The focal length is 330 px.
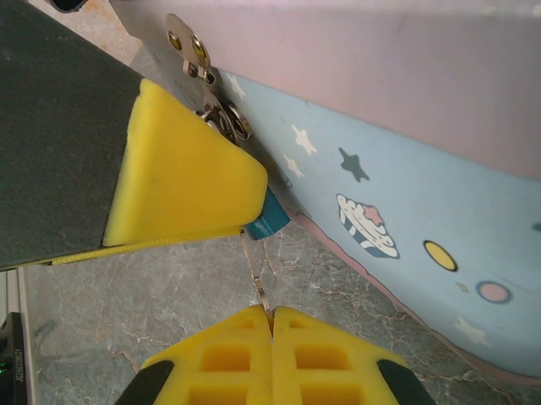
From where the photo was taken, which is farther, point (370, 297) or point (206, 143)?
point (370, 297)

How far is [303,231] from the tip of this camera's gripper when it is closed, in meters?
0.087

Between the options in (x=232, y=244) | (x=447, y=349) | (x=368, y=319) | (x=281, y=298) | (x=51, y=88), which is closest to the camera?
(x=51, y=88)

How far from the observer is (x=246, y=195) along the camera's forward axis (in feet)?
0.270

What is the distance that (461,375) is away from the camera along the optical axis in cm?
11.1

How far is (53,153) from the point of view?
58 millimetres

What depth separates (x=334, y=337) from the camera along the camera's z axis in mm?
73

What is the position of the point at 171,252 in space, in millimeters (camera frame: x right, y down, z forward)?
(-78, 40, 249)

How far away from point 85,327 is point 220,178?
28.7 cm

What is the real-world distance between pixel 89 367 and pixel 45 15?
11.03 inches

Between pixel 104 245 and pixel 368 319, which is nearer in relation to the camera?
pixel 104 245

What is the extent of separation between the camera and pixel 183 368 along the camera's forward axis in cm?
6.2

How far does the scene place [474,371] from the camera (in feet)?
0.359

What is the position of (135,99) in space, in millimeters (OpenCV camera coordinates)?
(-26, -19, 63)

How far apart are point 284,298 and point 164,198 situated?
0.118 m

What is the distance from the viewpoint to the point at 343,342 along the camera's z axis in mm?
71

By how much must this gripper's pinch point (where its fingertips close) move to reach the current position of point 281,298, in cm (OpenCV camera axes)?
(0.4, 1.5, 7.6)

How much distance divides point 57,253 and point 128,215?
13 millimetres

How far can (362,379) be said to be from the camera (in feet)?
0.193

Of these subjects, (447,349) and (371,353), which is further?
(447,349)

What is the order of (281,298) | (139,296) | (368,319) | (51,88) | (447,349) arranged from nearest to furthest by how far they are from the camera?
(51,88) < (447,349) < (368,319) < (281,298) < (139,296)

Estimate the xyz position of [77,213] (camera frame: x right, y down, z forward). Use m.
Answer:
(-0.035, 0.002, 0.058)

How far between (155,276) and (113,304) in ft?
0.189

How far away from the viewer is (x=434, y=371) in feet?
0.381

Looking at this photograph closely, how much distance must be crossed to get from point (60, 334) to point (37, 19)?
13.46 inches

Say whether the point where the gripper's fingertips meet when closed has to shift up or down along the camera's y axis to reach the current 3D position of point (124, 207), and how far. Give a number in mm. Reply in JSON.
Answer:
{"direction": "up", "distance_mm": 34}

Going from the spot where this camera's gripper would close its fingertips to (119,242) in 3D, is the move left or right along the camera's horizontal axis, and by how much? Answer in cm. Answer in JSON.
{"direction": "left", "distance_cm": 2.8}
